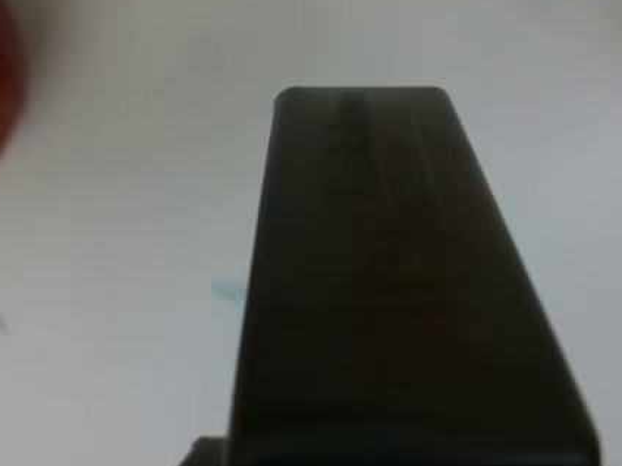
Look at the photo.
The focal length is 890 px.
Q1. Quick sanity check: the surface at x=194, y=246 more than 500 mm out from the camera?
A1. No

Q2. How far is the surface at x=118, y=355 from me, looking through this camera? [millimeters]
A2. Its depth is about 285 mm.

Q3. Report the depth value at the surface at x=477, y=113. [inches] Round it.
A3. The camera is 10 in from the surface at x=477, y=113.

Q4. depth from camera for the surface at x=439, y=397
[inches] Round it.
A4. Its depth is about 3 in.

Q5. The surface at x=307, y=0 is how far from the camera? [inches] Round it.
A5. Roughly 10 in.

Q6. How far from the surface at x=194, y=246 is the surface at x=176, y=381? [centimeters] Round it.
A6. It's about 5 cm.

